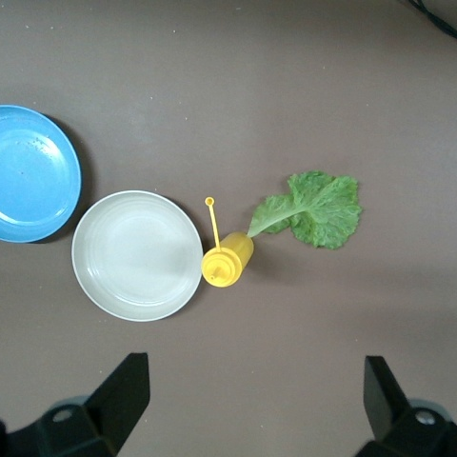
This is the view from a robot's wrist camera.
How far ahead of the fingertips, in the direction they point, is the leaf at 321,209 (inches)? 15.0 inches.
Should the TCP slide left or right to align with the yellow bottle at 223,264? Left.
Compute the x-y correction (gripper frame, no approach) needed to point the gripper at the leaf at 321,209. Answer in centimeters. 6.9 centimeters to the right, then 4.5 centimeters up.
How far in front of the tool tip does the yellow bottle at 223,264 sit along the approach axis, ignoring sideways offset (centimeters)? 25.4 centimeters.
